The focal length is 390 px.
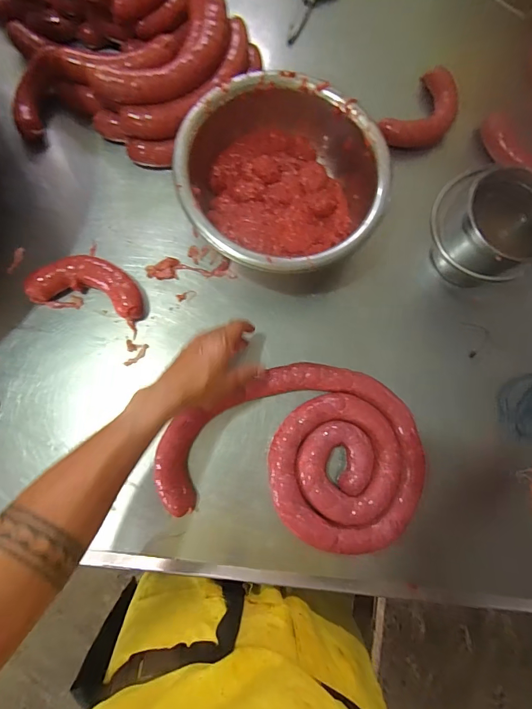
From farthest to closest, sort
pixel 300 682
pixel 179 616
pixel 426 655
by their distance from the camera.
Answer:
pixel 426 655
pixel 179 616
pixel 300 682

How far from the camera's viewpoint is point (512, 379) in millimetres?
607

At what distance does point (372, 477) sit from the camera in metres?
0.541

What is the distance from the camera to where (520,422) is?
0.599m

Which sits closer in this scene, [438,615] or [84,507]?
[84,507]

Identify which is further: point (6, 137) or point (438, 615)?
point (438, 615)

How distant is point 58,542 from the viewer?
0.303 metres

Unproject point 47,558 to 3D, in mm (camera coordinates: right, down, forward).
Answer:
(-163, 153, 295)

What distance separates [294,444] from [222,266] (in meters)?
0.291

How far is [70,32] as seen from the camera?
63.0 cm

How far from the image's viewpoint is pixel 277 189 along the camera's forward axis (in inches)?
22.82

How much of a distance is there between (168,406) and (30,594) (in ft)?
0.600

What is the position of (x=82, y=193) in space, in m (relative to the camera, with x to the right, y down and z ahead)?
(-0.330, -0.290, 0.709)

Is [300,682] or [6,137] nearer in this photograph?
[300,682]

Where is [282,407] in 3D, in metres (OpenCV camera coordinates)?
(0.024, 0.079, 0.584)

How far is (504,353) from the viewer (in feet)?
2.020

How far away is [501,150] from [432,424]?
0.457 meters

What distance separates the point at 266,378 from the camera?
55.1cm

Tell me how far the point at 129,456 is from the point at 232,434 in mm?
216

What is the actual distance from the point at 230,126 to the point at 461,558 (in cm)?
76.5

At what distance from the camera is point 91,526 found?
328mm

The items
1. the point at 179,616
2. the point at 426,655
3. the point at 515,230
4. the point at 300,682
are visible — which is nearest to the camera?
the point at 300,682

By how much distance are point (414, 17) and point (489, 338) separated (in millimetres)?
611
